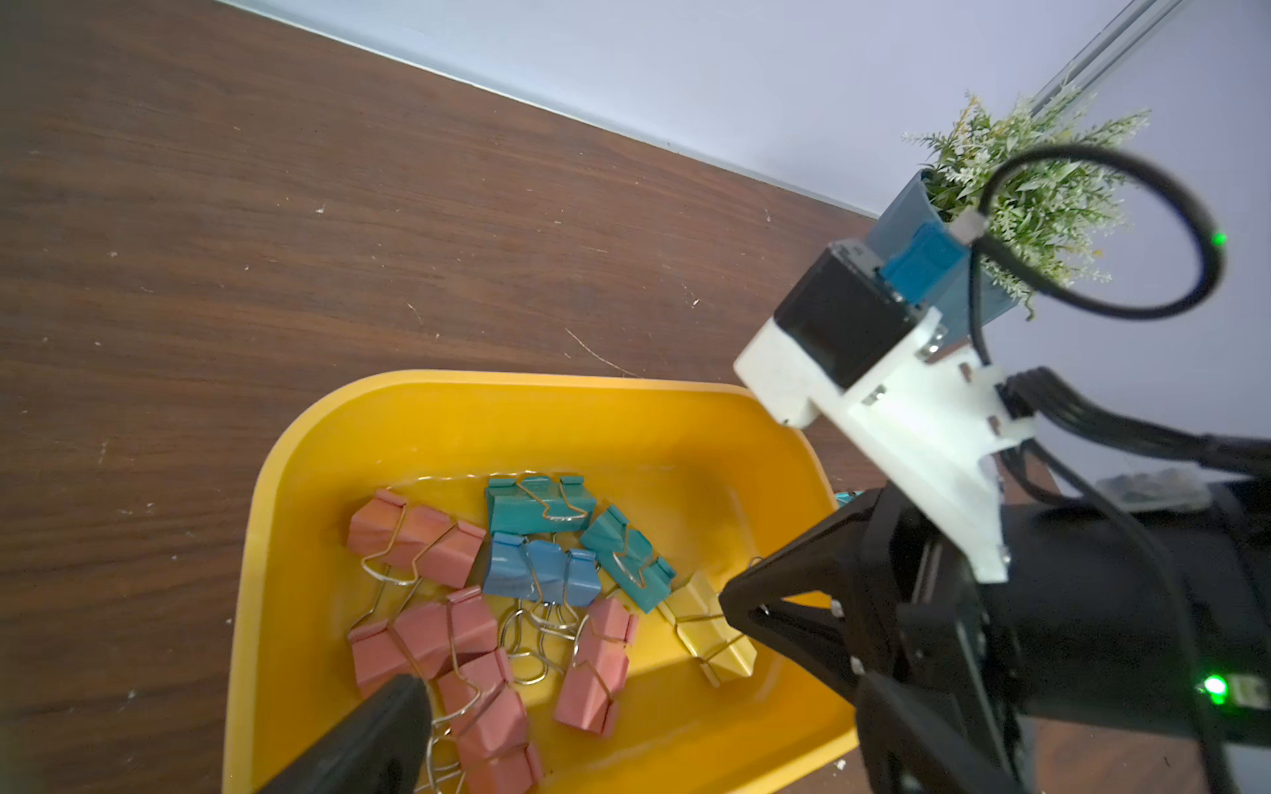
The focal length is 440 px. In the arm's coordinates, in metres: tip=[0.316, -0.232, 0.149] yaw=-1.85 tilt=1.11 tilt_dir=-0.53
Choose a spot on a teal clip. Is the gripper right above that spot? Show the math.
Teal clip: pixel (642, 572)
Where the gripper would land: (514, 714)
Offset right in the picture: about 0.056 m
Offset up in the picture: about 0.060 m
Picture right, in the arm's axes = (cos(yaw), sin(yaw)) = (cos(-1.85), sin(-1.85)) = (-0.276, -0.961)
Picture up, in the arm's axes = (-sin(yaw), cos(yaw)) = (0.961, -0.276)
Move = offset right * picture right + offset up * picture up = 0.056 * (-0.276, -0.961) + 0.060 * (0.961, -0.276) = (0.042, -0.070) m
Goal = tip + move = (0.316, -0.232) + (0.042, -0.070) = (0.358, -0.302) m
Length of the move = sqrt(0.042^2 + (-0.070)^2) = 0.082 m
Lined up (within 0.02 m)? 0.082 >= 0.02, so no
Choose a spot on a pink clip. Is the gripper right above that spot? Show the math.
Pink clip: pixel (593, 685)
Where the gripper would land: (514, 714)
Offset right in the picture: about 0.031 m
Offset up in the picture: about 0.010 m
Picture right, in the arm's axes = (cos(yaw), sin(yaw)) = (cos(-1.85), sin(-1.85)) = (-0.276, -0.961)
Picture up, in the arm's axes = (-sin(yaw), cos(yaw)) = (0.961, -0.276)
Move = offset right * picture right + offset up * picture up = 0.031 * (-0.276, -0.961) + 0.010 * (0.961, -0.276) = (0.001, -0.033) m
Goal = tip + move = (0.316, -0.232) + (0.001, -0.033) = (0.317, -0.265) m
Length of the move = sqrt(0.001^2 + (-0.033)^2) = 0.033 m
Lined up (within 0.02 m)? 0.033 >= 0.02, so no
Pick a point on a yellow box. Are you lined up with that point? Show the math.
Yellow box: pixel (712, 478)
Where the gripper would land: (514, 714)
Offset right in the picture: about 0.112 m
Offset up in the picture: about 0.126 m
Picture right, in the arm's axes = (cos(yaw), sin(yaw)) = (cos(-1.85), sin(-1.85)) = (-0.276, -0.961)
Picture up, in the arm's axes = (-sin(yaw), cos(yaw)) = (0.961, -0.276)
Move = offset right * picture right + offset up * picture up = 0.112 * (-0.276, -0.961) + 0.126 * (0.961, -0.276) = (0.090, -0.142) m
Goal = tip + move = (0.316, -0.232) + (0.090, -0.142) = (0.406, -0.374) m
Length of the move = sqrt(0.090^2 + (-0.142)^2) = 0.168 m
Lined up (within 0.02 m)? 0.168 >= 0.02, so no
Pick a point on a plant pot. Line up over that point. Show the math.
Plant pot: pixel (911, 210)
Where the gripper would land: (514, 714)
Offset right in the picture: about 0.247 m
Offset up in the picture: about 0.326 m
Picture right, in the arm's axes = (cos(yaw), sin(yaw)) = (cos(-1.85), sin(-1.85)) = (-0.276, -0.961)
Picture up, in the arm's axes = (-sin(yaw), cos(yaw)) = (0.961, -0.276)
Move = offset right * picture right + offset up * picture up = 0.247 * (-0.276, -0.961) + 0.326 * (0.961, -0.276) = (0.245, -0.327) m
Goal = tip + move = (0.316, -0.232) + (0.245, -0.327) = (0.561, -0.559) m
Length of the move = sqrt(0.245^2 + (-0.327)^2) = 0.409 m
Lined up before moving (within 0.02 m)? 0.409 >= 0.02, so no
